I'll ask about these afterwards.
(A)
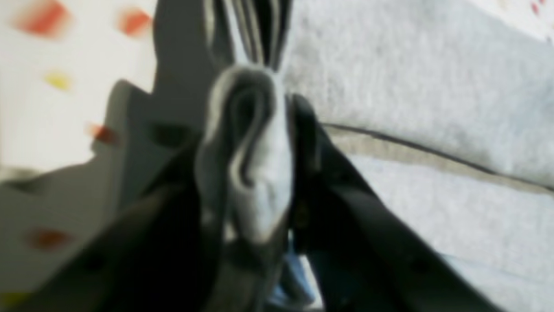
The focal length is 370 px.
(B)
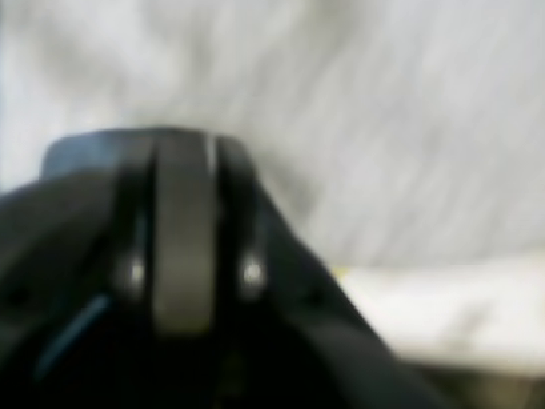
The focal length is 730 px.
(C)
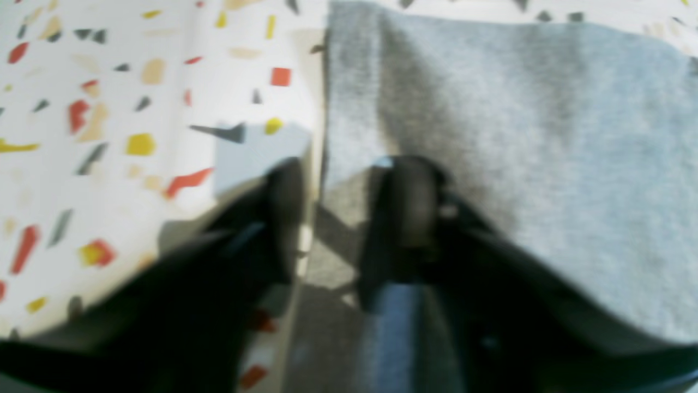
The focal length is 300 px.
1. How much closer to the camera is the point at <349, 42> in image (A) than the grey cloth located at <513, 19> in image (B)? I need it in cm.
2.2 centimetres.
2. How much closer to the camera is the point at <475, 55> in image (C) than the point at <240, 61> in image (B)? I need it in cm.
2.6 centimetres.
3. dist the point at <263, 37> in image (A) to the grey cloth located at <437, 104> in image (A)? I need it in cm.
~7.7 centimetres.
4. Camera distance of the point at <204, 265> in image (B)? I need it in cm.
~9.6 centimetres.
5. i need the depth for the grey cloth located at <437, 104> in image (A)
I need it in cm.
~14.8 centimetres.
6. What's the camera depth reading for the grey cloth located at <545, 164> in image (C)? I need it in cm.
~10.1 centimetres.
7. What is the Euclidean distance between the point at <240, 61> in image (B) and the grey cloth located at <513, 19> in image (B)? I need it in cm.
~5.6 centimetres.
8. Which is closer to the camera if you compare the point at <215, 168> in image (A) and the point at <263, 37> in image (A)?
The point at <215, 168> in image (A).
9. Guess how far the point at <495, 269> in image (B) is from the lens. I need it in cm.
~15.4 centimetres.
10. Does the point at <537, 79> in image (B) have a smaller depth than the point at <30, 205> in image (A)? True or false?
False.
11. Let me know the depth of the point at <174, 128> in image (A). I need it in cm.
~11.7 centimetres.
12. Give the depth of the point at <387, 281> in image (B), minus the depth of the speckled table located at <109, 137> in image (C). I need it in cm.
4.0 centimetres.
